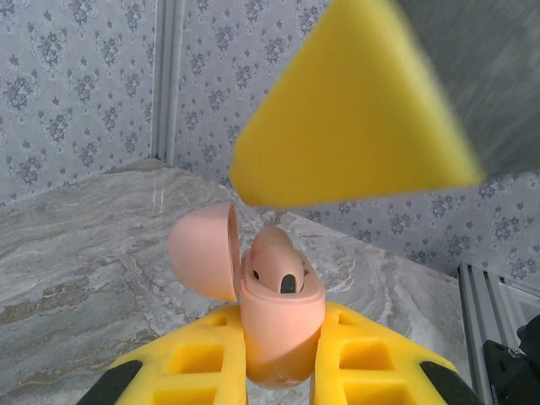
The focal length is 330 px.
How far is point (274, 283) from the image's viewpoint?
7.4 centimetres

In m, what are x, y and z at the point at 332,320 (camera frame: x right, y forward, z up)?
(0.014, 0.077, -0.027)

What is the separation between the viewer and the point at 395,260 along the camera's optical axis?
610mm

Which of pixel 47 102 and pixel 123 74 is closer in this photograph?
pixel 47 102

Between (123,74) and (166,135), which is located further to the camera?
(166,135)

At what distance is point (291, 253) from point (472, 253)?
687 mm

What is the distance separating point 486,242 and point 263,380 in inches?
26.95

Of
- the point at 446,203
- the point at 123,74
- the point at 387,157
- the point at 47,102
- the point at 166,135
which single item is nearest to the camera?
the point at 387,157

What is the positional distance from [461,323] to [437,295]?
5.8 centimetres

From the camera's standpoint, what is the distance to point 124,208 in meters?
0.58

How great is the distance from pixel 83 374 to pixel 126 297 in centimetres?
10.5

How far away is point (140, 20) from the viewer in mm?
661

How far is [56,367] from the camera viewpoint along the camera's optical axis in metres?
0.32

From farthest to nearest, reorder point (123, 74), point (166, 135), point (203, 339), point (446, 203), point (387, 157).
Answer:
point (166, 135) > point (123, 74) > point (446, 203) > point (203, 339) > point (387, 157)

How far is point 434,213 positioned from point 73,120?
70.4 cm

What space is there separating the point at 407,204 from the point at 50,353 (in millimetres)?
611

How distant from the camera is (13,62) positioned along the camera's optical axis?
1.585 ft

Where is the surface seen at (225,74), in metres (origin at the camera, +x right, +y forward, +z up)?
(-0.105, 0.717, 0.279)

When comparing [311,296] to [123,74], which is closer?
[311,296]

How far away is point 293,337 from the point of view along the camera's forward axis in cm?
7.2

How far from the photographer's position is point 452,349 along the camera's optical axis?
1.456ft

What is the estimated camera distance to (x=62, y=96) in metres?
0.57

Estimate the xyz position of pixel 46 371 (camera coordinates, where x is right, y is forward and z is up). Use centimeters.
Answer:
(-21.6, 31.1, -16.0)
